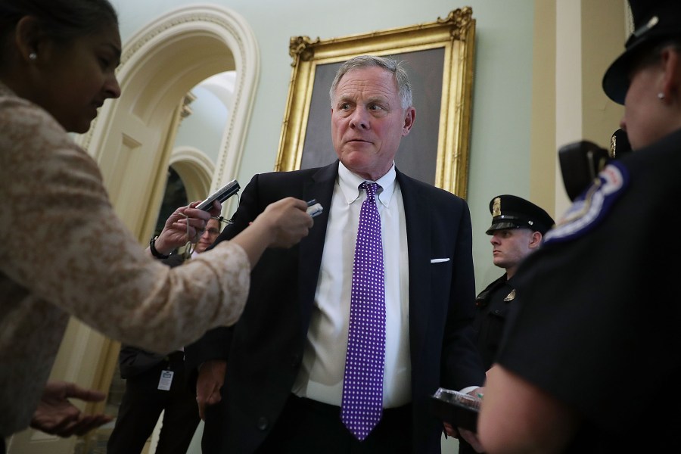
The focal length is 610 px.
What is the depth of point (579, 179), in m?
0.82
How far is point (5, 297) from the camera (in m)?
0.86
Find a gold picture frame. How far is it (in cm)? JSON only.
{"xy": [427, 75], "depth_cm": 244.7}
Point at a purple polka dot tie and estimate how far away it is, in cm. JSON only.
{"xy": [365, 328], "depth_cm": 122.3}
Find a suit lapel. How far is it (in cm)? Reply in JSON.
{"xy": [418, 259], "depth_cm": 132.9}
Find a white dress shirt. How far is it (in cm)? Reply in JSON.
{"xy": [340, 286], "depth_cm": 129.0}
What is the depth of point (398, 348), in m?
1.27
